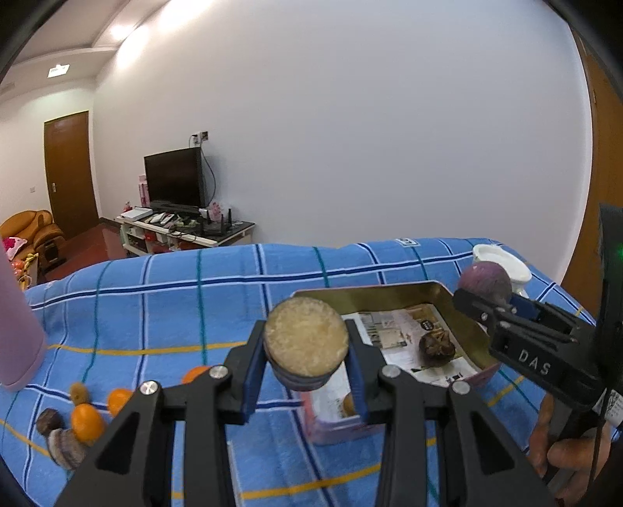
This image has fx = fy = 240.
**Please estimate how far the surface at column 497, row 363 lies from the surface at column 187, row 177. I need it in feet. Answer in a sentence.**
The Euclidean distance from the surface at column 497, row 363 to the surface at column 187, row 177 measures 6.0 feet.

**Can you tell if the surface at column 187, row 177 is more than 7 feet away from the camera? (Y/N)**
N.

**Tell me the distance between the camera and the surface at column 130, row 234. I need it in feet. Answer in a sentence.**
In camera coordinates, the surface at column 130, row 234 has a depth of 6.0 feet.

**How far away does the surface at column 212, row 150 sit from the point where this was shot (feet)? Answer in a sentence.**
The estimated depth of the surface at column 212, row 150 from the camera is 4.8 feet.

